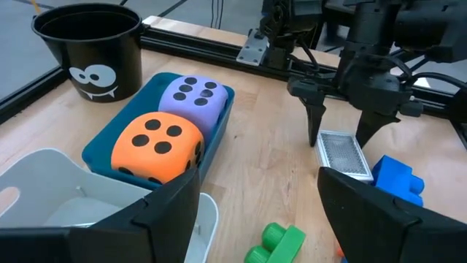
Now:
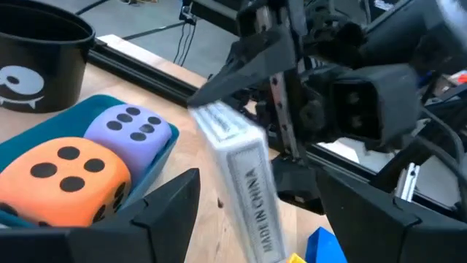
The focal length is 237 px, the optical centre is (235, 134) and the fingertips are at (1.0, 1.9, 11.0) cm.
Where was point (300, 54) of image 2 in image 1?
out of view
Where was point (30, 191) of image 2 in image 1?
[136, 156]
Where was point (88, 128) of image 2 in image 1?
[160, 103]
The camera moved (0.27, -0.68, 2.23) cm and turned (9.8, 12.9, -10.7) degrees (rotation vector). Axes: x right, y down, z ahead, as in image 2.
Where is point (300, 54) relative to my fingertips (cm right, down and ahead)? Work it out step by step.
In image 1: out of view, so can't triangulate
Estimated depth ≈ 16.7 cm
Right of the camera = (x − centre x) × depth / focal length = (300 − 235) × 16.7 / 237 = 4.6 cm
Down from the camera = (y − centre y) × depth / focal length = (54 − 134) × 16.7 / 237 = -5.6 cm
Offset = (right, down, depth) − fingertips = (4.6, -5.6, 16.7) − (1.0, 1.9, 11.0) = (3.6, -7.5, 5.7) cm
Would closing now pinch that exact spot? no
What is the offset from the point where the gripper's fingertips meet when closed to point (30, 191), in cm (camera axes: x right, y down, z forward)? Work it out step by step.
In image 1: (136, 156)
Lens distortion: small
Corrected for the turn = (136, 156) rotated by (-9.8, -12.9, 10.7) degrees = (55, 176)
Disparity in x = 55 − 30 = 25 px
Pixels from centre = 55 − 235 = -180 px
Depth = (focal length × move right − pixels from centre × move ahead) / disparity = (237 × 0.27 − (-180) × 2.23) / 25 = (63.99 − (-401.4)) / 25 = 465.39 / 25 = 18.6 cm
Right of the camera ≈ -16.3 cm
Down from the camera ≈ 4.5 cm
Offset = (right, down, depth) − fingertips = (-16.3, 4.5, 18.6) − (1.0, 1.9, 11.0) = (-17.3, 2.6, 7.6) cm
Would closing now pinch that exact spot? no
